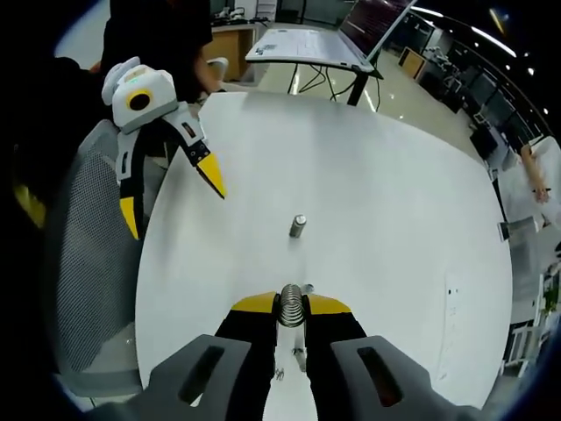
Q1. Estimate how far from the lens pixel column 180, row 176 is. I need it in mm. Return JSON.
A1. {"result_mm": 291}

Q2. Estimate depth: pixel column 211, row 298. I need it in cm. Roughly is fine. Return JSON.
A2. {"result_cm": 22}

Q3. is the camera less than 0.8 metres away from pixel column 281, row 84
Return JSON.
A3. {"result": false}

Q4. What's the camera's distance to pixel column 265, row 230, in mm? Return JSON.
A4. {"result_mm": 269}

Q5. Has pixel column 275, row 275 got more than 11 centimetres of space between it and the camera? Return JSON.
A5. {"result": true}

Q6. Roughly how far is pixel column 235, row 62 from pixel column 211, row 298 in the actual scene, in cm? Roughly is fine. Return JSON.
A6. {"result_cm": 213}

